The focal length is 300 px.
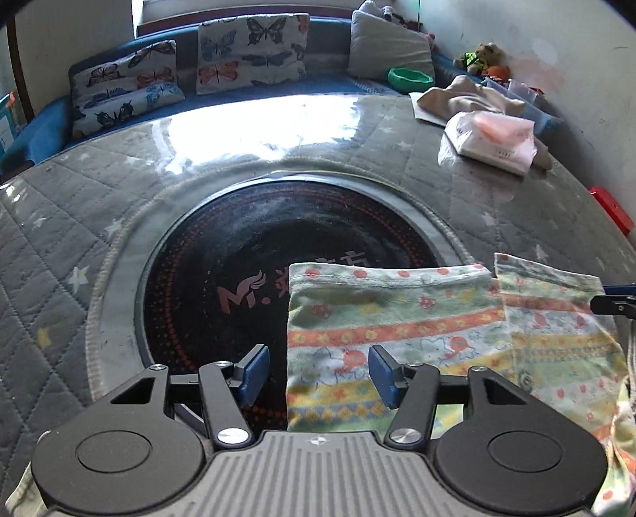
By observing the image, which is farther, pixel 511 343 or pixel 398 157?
pixel 398 157

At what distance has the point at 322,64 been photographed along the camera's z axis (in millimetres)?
1447

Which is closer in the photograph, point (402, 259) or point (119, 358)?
point (119, 358)

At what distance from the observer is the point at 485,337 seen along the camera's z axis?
0.607 ft

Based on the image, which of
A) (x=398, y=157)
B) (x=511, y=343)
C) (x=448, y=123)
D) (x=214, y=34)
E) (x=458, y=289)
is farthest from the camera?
(x=214, y=34)

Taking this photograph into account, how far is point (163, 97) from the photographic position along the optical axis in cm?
108.9

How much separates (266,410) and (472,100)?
553 millimetres

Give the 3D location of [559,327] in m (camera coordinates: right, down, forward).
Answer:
(0.204, 0.043, 0.188)

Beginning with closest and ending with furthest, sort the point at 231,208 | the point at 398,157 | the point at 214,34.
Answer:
the point at 231,208, the point at 398,157, the point at 214,34

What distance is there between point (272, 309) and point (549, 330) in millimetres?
221

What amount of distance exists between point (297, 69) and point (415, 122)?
1.345 m

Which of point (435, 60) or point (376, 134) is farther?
point (435, 60)

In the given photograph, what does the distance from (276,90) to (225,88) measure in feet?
0.904

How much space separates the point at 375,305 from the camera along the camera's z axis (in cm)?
19.6

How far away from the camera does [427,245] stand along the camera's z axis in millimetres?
238

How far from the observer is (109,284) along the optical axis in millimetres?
184

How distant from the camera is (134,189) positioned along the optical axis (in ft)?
0.813

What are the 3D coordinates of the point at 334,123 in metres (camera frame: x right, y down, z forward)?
(0.019, -0.205, 0.354)

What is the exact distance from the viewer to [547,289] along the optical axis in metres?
0.209

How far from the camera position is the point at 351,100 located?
0.418 meters

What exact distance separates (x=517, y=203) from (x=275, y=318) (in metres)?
0.322

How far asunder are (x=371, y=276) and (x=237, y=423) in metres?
0.160

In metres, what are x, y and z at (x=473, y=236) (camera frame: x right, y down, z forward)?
(0.145, -0.039, 0.250)
